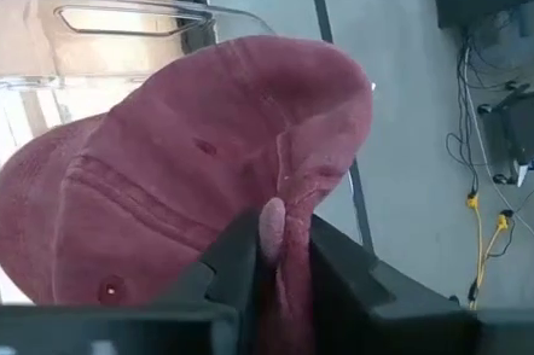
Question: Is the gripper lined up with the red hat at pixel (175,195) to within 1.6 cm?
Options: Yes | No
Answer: No

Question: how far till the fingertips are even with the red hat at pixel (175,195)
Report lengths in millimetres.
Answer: 14 mm.

